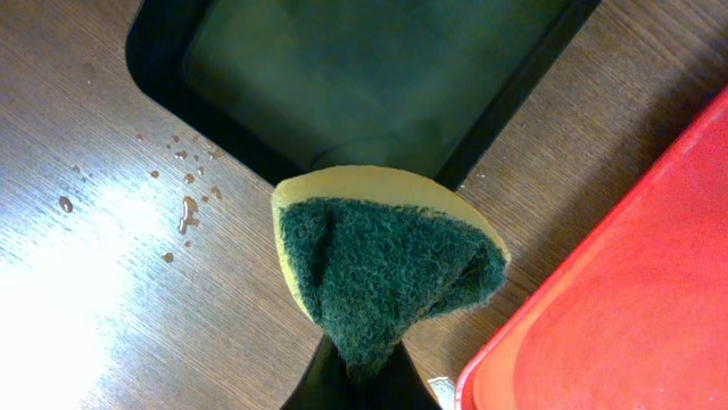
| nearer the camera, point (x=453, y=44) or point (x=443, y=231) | point (x=443, y=231) |
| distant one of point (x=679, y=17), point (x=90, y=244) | point (x=90, y=244) |
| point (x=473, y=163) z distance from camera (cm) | 19.2 |
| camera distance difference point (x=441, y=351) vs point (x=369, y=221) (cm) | 17.4 |
